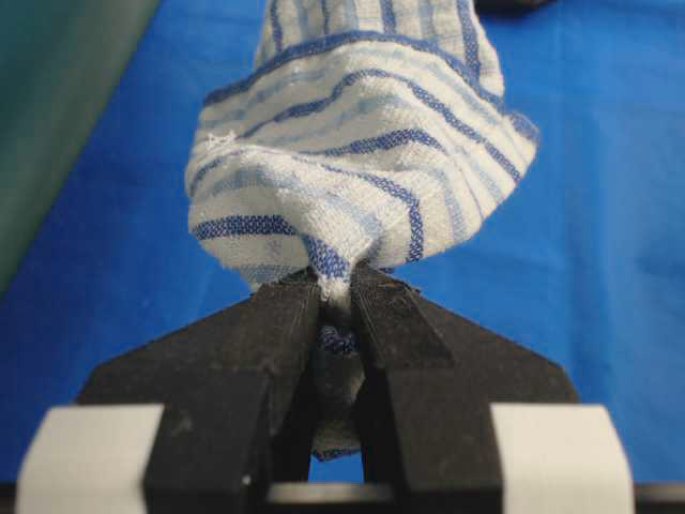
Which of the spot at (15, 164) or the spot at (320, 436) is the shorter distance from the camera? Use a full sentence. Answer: The nearer to the camera, of the spot at (15, 164) and the spot at (320, 436), is the spot at (320, 436).
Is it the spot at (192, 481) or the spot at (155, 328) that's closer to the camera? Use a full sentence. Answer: Depth-wise, of the spot at (192, 481) and the spot at (155, 328), the nearer is the spot at (192, 481).
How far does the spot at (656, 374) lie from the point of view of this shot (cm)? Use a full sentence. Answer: The spot at (656, 374) lies at roughly 49 cm from the camera.
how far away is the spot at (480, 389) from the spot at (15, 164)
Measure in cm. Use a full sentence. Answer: Measured point to point, the spot at (15, 164) and the spot at (480, 389) are 54 cm apart.
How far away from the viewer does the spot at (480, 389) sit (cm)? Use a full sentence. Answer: In this image, the depth of the spot at (480, 389) is roughly 9 cm.
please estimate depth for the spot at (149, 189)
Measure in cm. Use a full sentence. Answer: The picture puts the spot at (149, 189) at a depth of 60 cm.
